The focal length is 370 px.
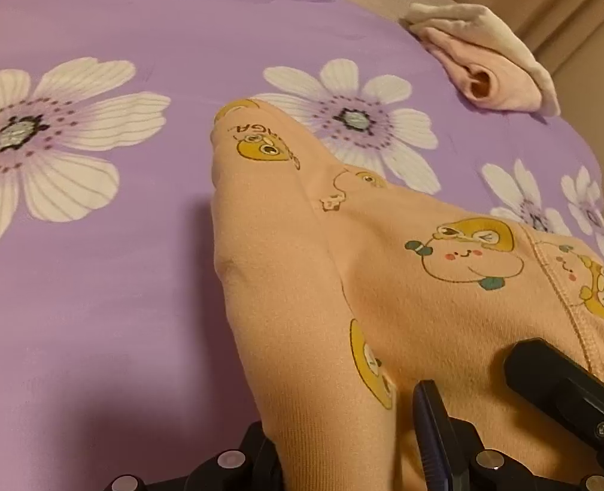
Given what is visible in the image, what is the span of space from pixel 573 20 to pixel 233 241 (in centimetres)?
168.4

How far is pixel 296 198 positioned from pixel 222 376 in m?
0.106

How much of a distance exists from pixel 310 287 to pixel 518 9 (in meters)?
1.526

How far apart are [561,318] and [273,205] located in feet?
0.336

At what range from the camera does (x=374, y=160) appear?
1.177 feet

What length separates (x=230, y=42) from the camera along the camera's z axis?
39.2 cm

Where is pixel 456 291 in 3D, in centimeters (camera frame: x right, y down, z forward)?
(5.5, 1.6, 12.2)

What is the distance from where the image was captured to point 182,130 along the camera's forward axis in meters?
0.281

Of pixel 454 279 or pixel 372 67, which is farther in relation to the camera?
pixel 372 67

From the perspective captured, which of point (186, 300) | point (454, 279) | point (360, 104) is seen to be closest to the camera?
point (454, 279)

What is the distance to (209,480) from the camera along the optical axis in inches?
2.61

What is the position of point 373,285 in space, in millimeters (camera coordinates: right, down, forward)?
(26, 14, 132)

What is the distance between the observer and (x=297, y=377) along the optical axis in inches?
3.25

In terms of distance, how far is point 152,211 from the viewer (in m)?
0.224

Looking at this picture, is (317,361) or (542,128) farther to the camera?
(542,128)

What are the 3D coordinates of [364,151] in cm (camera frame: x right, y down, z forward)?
(6.0, -9.5, 36.1)

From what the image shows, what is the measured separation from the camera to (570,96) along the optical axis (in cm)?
113.2

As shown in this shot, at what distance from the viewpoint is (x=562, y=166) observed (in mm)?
593

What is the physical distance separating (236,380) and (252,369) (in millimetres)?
101

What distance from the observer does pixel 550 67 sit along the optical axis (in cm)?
117.8

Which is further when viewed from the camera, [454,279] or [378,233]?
[378,233]

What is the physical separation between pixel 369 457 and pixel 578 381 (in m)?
0.065

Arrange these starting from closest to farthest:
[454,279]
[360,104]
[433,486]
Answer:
[433,486], [454,279], [360,104]
